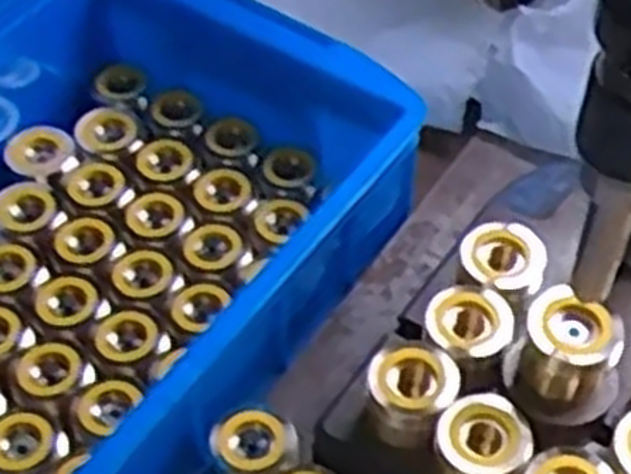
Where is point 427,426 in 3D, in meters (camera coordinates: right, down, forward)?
(0.051, 0.086, 0.484)

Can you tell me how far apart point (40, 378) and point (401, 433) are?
19.9 centimetres

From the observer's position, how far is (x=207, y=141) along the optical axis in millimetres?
664

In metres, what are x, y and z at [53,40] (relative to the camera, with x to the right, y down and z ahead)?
(-0.151, -0.112, 0.655)

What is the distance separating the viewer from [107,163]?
25.65 inches

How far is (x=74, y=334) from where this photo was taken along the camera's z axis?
577 millimetres

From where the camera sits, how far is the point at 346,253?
2.059ft

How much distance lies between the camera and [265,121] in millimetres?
713

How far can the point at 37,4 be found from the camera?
63.8 cm

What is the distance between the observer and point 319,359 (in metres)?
0.58

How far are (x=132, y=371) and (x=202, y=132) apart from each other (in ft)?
0.56

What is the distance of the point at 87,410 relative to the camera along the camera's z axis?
546mm

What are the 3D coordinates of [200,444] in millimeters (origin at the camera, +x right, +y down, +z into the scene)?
(-57, 105, 542)

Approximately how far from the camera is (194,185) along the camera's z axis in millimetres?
646
